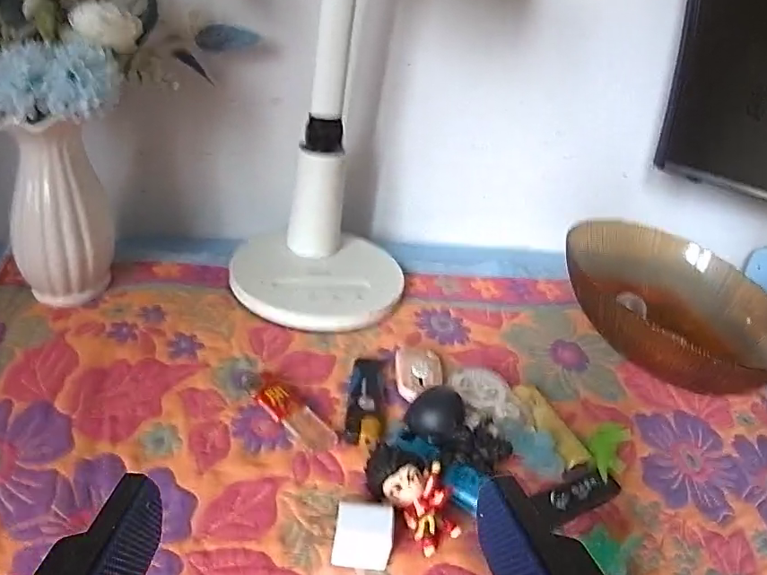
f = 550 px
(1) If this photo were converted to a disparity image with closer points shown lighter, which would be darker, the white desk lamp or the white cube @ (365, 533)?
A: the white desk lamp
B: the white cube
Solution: A: the white desk lamp
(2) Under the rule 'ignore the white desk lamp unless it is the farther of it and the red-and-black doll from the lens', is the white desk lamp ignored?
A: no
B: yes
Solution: A: no
